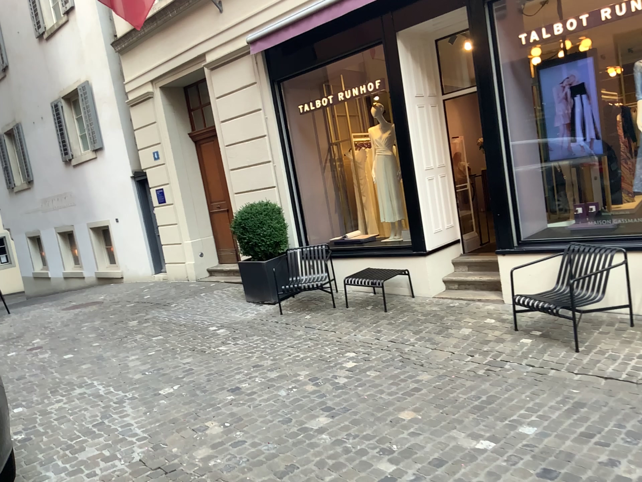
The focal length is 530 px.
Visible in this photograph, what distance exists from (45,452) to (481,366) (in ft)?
10.7

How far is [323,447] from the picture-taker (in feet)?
10.6

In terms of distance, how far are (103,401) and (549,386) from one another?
3499mm

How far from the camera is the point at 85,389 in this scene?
479 centimetres

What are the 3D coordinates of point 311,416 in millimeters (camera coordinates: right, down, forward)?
(-31, 1217, 3693)

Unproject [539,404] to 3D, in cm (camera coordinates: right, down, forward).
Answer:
(150, 109, 356)

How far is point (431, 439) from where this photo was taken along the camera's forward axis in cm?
320

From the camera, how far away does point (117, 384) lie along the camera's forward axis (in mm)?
4855

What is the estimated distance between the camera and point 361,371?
450 centimetres

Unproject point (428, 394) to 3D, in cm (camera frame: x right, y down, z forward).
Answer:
(83, 112, 389)

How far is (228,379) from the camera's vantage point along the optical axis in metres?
4.66

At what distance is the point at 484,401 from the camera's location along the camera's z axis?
12.0 feet

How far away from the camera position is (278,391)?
4.23m

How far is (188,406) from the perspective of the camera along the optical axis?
162 inches
